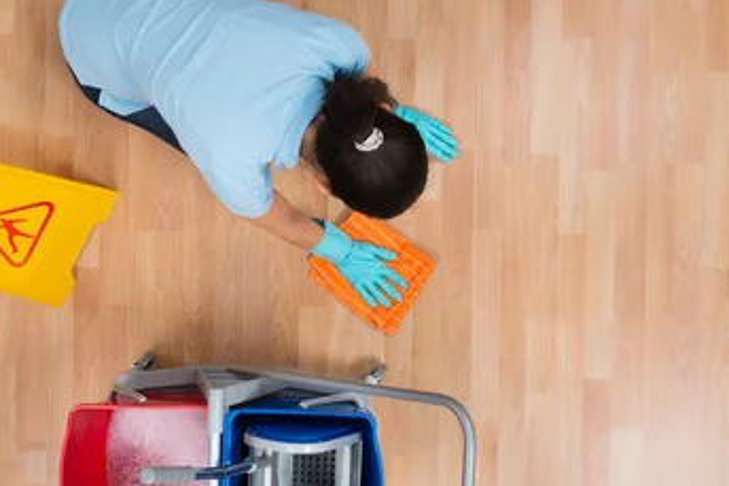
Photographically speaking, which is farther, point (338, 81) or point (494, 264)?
point (494, 264)

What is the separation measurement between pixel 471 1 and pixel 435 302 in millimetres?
669

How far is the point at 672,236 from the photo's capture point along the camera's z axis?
2136mm

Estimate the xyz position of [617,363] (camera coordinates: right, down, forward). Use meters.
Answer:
(0.57, 0.27, 2.13)

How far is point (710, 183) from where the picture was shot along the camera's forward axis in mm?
2142

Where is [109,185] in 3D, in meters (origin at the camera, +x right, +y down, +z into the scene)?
(-0.57, -0.13, 2.12)

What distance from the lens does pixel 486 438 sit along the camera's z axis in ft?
6.95

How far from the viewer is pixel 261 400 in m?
1.79

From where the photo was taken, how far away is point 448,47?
213cm

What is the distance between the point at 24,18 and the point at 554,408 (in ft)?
4.82

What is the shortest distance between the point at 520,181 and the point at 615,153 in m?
0.22

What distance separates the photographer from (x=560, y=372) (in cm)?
213

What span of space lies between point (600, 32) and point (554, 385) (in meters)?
0.79

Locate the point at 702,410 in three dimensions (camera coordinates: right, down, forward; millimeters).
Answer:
(759, 377, 2129)

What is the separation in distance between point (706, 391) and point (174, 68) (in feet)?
4.56

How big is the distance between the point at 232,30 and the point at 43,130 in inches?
34.6

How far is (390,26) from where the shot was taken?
6.99ft

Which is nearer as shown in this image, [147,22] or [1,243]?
[147,22]

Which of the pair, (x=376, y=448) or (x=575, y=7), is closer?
(x=376, y=448)

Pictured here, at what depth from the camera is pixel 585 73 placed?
2129 mm

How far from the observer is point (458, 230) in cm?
212
